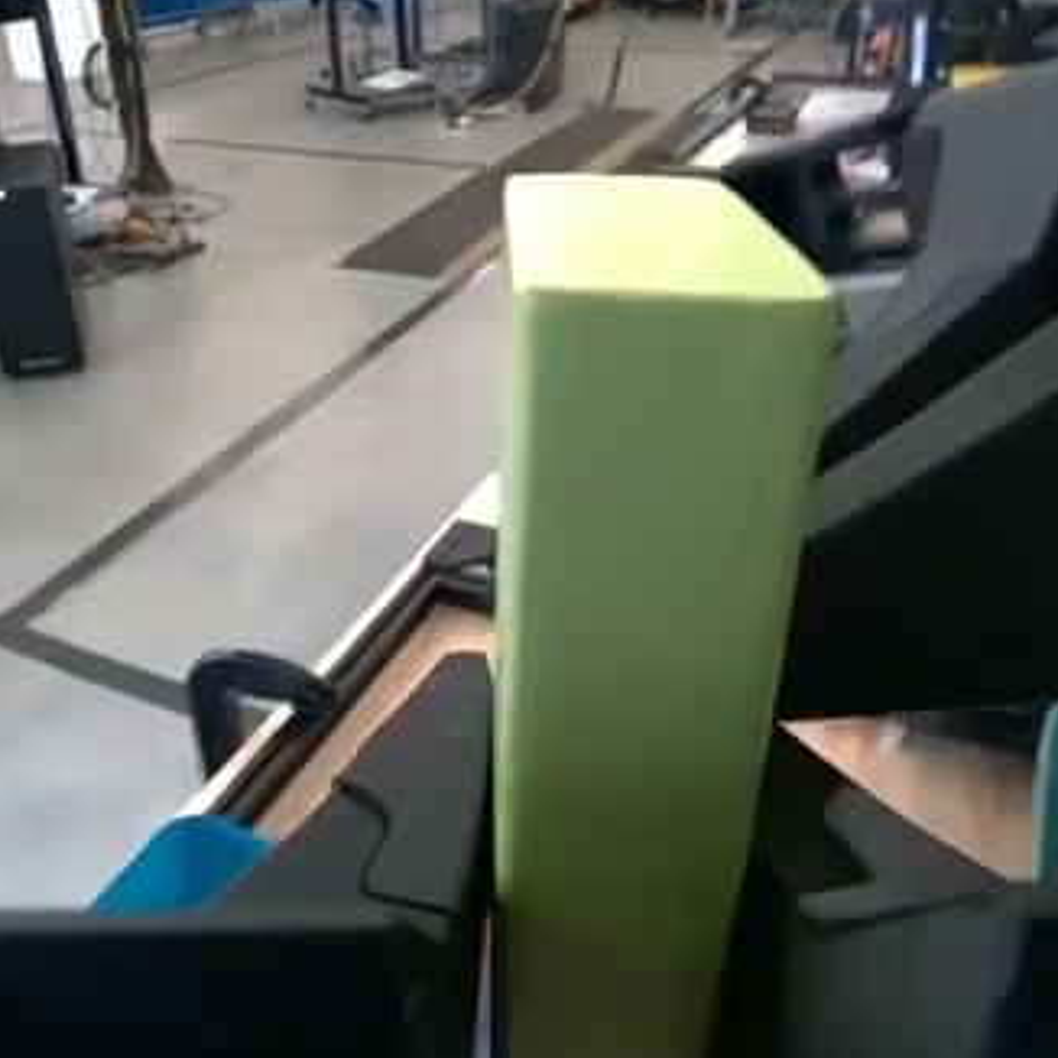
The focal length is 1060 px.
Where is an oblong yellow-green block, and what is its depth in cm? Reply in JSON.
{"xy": [673, 326], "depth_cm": 5.4}
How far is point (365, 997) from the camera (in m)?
0.04
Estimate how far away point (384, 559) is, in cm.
230.4
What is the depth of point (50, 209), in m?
2.96
